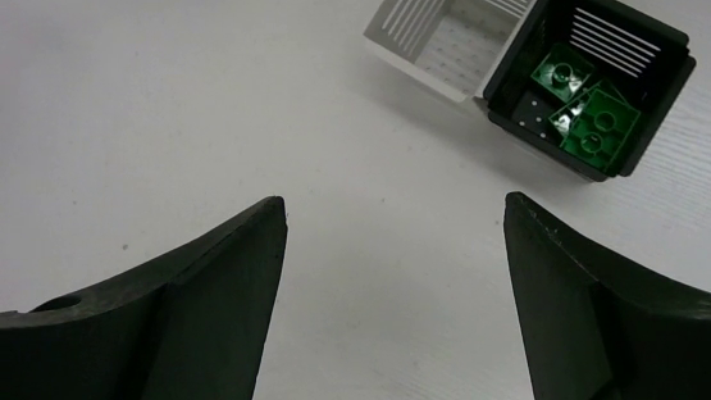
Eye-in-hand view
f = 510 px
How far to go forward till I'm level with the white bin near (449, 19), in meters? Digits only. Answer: 0.239
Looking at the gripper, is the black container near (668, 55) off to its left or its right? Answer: right
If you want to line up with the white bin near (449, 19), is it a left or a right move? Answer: right
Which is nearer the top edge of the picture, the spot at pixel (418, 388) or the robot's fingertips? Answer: The robot's fingertips.
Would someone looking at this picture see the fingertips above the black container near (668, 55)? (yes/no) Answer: No.
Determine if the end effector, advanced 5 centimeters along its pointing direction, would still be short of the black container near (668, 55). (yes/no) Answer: Yes.
